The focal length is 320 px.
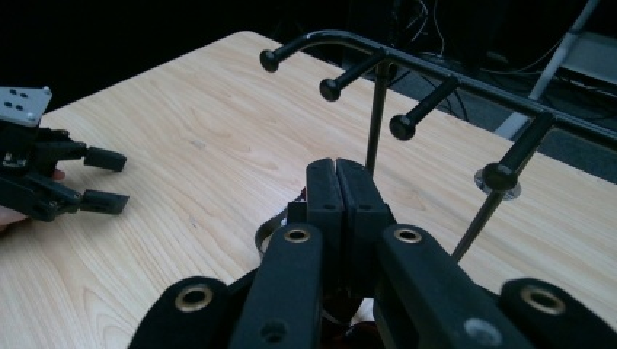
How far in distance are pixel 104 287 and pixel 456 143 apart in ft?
1.384

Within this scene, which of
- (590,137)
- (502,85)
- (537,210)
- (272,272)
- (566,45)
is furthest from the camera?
(502,85)

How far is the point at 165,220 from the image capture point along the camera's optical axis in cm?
33.6

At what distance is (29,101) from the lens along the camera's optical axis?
276 mm

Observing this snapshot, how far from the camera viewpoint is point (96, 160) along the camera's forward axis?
1.196 feet

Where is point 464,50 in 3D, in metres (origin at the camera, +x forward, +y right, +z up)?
(1.447, 0.722, 0.572)

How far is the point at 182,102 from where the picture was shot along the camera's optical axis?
0.484 m

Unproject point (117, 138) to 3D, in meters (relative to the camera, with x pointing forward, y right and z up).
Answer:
(0.430, -0.261, 0.048)

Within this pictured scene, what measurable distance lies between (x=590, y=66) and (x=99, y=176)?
1.659 m

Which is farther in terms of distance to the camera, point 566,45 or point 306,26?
point 306,26

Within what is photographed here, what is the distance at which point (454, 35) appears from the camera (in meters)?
1.635

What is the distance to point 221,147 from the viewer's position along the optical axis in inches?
16.23

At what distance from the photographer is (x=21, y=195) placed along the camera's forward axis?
0.891ft

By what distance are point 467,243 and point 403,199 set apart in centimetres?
12.2

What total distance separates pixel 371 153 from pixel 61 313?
297 millimetres

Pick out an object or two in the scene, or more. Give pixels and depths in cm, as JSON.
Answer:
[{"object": "pegs", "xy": [402, 127], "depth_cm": 13.9}]

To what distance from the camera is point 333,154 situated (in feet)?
1.305

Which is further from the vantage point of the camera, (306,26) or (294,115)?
(306,26)
